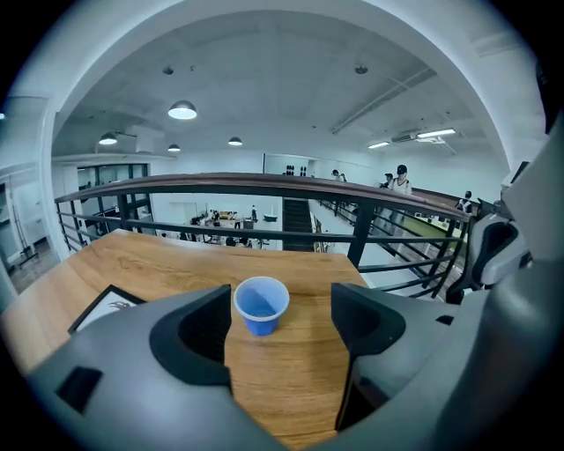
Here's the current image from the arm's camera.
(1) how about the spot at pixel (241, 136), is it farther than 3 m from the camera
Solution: Yep.
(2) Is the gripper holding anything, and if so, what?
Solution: Nothing; its jaws are open
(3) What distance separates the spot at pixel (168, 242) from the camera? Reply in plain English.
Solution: That's 0.40 m.
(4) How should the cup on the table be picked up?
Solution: Close the jaws gently on both sides of the cup so it isn't crushed, and keep it upright as you lift.
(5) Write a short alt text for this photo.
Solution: A wide-angle view of an open gripper over a wooden table with a blue cup, beside a railing that overlooks a large indoor space.
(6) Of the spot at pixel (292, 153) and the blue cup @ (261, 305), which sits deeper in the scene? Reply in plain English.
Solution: The farther one is the spot at pixel (292, 153).
